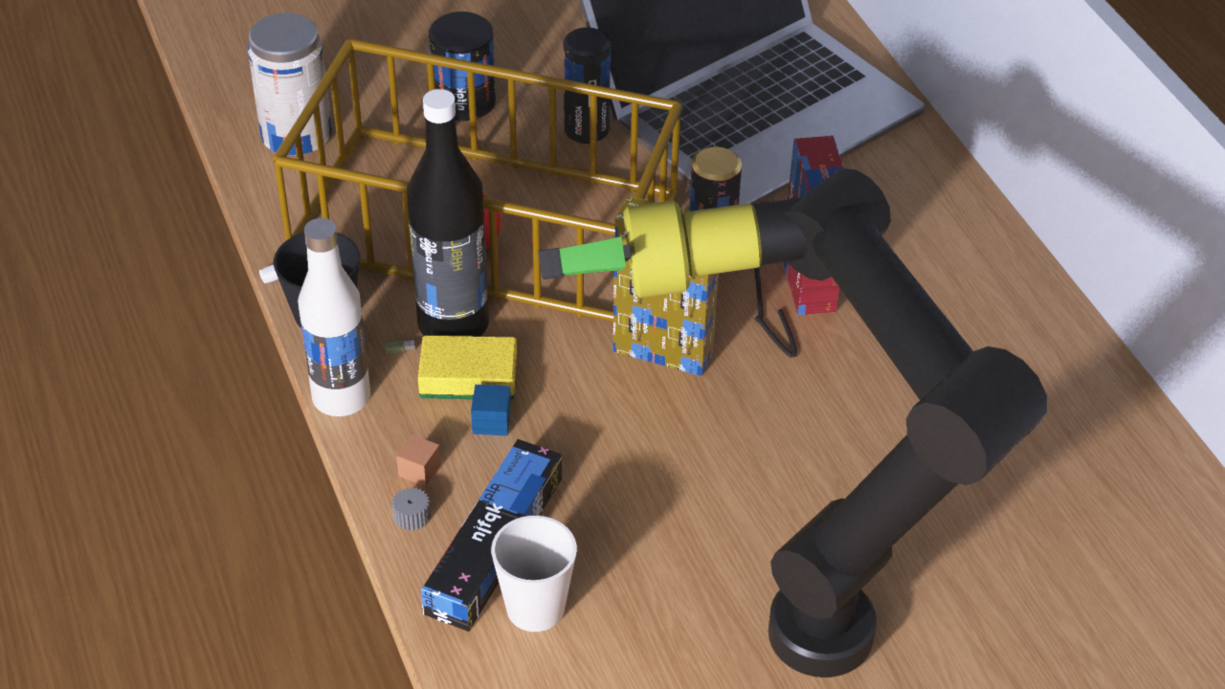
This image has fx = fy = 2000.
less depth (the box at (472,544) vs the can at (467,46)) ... box
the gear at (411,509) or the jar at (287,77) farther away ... jar
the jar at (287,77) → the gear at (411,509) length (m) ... 0.57
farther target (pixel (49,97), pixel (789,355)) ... pixel (49,97)
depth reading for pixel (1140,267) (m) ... 2.05
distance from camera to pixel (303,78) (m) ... 2.23
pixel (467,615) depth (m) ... 1.83
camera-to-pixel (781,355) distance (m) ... 2.10
